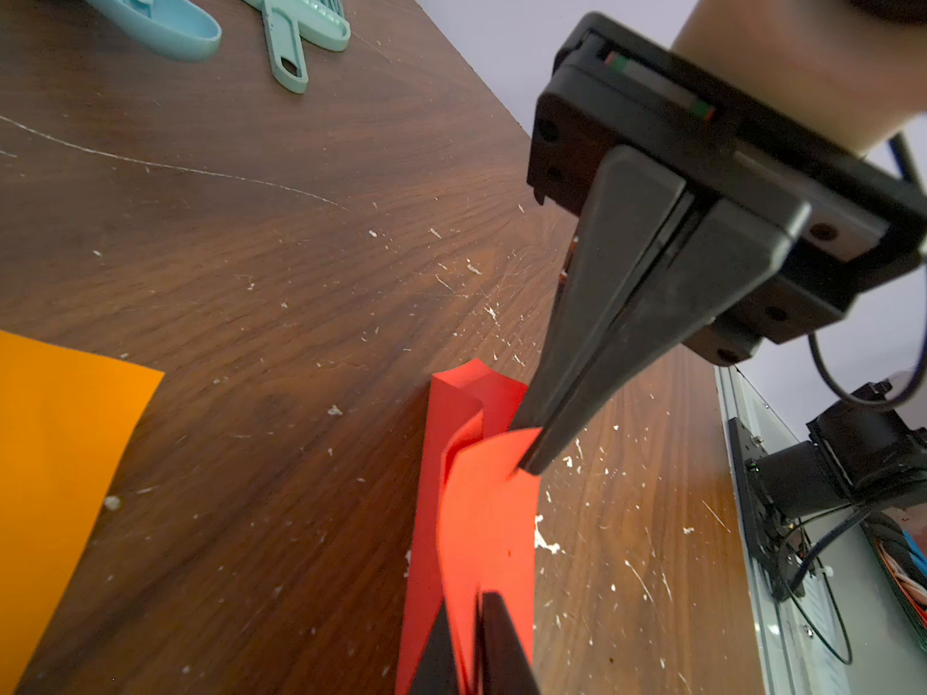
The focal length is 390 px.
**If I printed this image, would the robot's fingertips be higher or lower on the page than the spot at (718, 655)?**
Higher.

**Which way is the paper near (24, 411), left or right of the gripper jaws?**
Left.

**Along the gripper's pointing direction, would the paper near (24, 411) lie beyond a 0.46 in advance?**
Yes.

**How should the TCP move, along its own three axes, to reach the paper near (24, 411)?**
4.8 in to the left; 1.3 in up; 1.1 in forward.

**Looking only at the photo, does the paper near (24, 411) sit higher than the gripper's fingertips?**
Yes.

